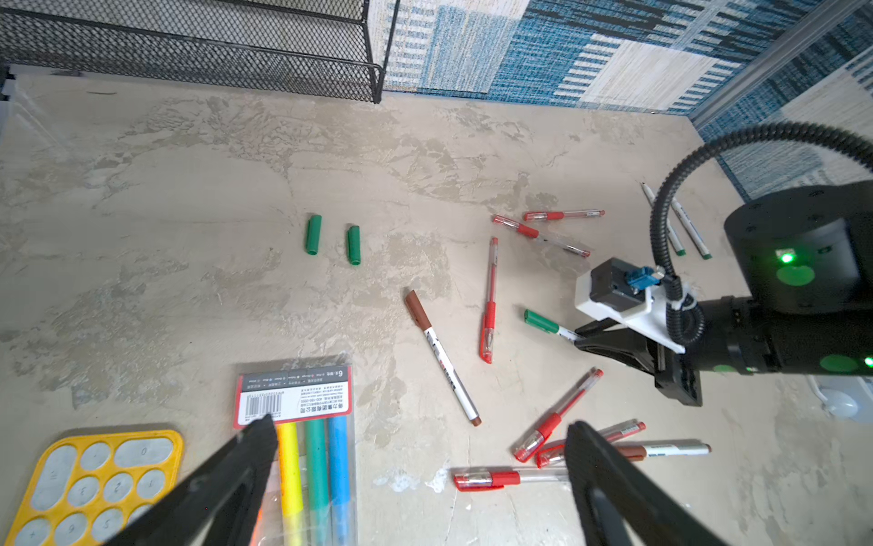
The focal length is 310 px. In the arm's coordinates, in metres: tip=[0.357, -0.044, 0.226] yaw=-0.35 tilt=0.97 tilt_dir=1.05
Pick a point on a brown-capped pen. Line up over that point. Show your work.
Brown-capped pen: pixel (441, 356)
Spot straight below the gripper: (364, 436)
Error right in the picture ≈ 0.071 m
Error up in the picture ≈ 0.067 m
Picture right, in the arm's axes = (cos(yaw), sin(yaw)) = (cos(-0.35), sin(-0.35)) = (0.939, -0.343)
Picture up, in the arm's axes = (-sin(yaw), cos(yaw)) = (0.343, 0.939)
Move = error right × picture right + error up × picture up = 0.071 × (0.939, -0.343) + 0.067 × (0.343, 0.939) = (0.090, 0.039) m
New position = tip + move = (0.357, -0.044) + (0.090, 0.039) = (0.447, -0.005) m
Distance to move = √(0.090² + 0.039²) = 0.098 m
Already lined up (within 0.02 m)? 0.098 ≥ 0.02, so no
